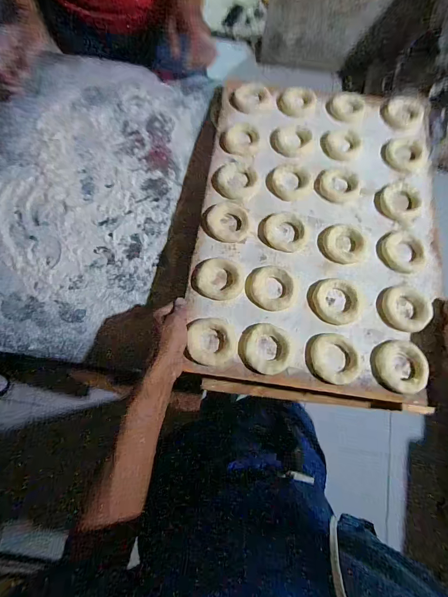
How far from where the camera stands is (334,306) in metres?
0.498

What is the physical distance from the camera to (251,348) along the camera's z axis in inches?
18.44

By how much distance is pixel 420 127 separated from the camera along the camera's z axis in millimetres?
619

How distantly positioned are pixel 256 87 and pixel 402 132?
0.304 meters

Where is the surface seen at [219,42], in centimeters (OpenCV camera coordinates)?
(-2.4, -134.1, 164.8)

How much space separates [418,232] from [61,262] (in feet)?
2.106

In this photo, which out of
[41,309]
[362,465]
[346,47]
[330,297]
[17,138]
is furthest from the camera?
[346,47]

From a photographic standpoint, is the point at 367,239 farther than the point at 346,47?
No

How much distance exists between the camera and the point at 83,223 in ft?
1.982

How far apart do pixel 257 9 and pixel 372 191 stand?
183.5cm

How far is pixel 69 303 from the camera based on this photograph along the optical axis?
577mm

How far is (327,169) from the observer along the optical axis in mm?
578

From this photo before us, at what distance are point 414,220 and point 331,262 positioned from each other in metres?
0.178

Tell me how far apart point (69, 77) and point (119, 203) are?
306 millimetres

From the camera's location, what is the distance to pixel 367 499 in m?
0.743

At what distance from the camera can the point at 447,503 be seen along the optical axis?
462 mm

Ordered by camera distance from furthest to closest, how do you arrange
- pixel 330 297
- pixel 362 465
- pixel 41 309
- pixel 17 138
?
pixel 362 465 > pixel 17 138 > pixel 41 309 > pixel 330 297

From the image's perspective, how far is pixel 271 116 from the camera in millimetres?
616

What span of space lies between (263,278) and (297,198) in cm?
16.9

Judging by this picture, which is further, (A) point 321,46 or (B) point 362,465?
(A) point 321,46

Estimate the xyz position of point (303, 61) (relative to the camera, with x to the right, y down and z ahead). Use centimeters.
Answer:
(42.1, -126.3, 167.6)

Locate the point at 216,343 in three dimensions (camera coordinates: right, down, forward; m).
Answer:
(-0.012, 0.068, 0.478)

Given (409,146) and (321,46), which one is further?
(321,46)
